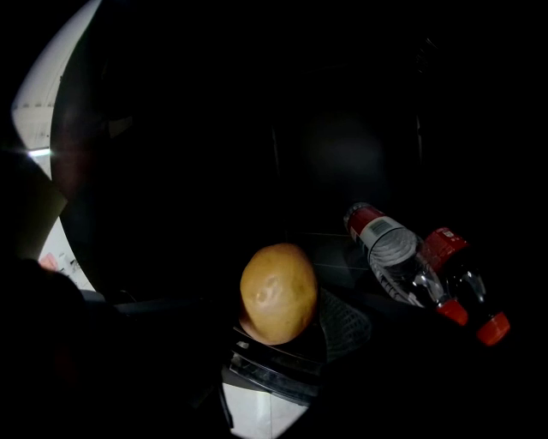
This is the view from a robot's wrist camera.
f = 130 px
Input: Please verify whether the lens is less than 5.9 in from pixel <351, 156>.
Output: Nope.
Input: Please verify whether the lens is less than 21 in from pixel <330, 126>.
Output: Yep.
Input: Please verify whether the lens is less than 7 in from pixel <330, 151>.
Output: Nope.
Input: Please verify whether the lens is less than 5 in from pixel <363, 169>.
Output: Nope.
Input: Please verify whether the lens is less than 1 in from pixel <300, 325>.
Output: Nope.
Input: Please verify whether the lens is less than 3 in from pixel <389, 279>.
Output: Nope.
